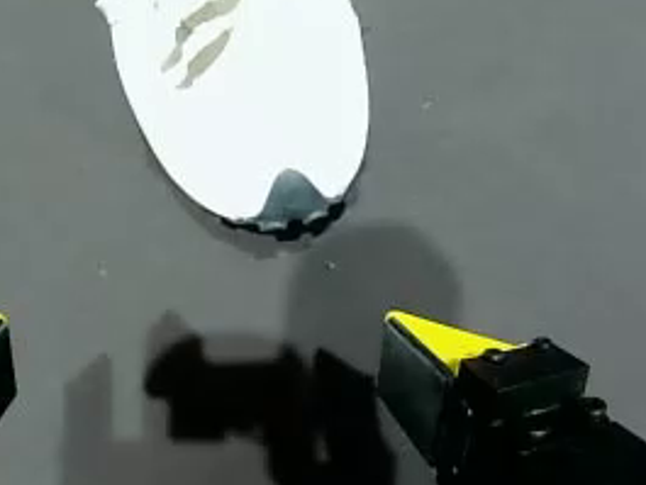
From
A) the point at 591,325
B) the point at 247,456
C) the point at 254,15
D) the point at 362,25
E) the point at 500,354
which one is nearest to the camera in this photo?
the point at 500,354

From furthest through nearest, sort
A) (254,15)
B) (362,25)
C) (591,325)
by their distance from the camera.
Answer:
(362,25), (591,325), (254,15)

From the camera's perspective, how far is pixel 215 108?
169 mm

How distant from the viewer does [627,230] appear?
233 millimetres

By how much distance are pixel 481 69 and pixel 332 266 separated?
0.408ft

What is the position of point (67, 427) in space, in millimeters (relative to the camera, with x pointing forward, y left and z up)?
(197, 105, -86)

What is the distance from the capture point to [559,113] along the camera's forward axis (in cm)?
24.3

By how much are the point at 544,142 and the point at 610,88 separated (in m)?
0.06

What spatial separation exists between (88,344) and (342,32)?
164 millimetres

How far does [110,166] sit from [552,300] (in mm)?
214

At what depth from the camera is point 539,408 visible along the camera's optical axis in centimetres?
8.0

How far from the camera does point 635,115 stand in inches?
9.72

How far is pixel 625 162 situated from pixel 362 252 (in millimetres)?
153

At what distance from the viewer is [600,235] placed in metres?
0.23

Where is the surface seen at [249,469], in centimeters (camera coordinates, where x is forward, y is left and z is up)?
(20.1, 2.5, -9.6)

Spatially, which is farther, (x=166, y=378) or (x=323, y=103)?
(x=166, y=378)

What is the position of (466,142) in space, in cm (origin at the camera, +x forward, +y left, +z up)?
(23.6, -6.9, 4.4)

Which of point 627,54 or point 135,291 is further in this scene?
point 627,54

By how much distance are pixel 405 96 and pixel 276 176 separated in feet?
0.33

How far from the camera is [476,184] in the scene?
23.2 centimetres

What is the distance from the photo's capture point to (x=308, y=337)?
0.21 metres

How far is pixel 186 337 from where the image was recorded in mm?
210

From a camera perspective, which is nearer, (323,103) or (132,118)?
(323,103)
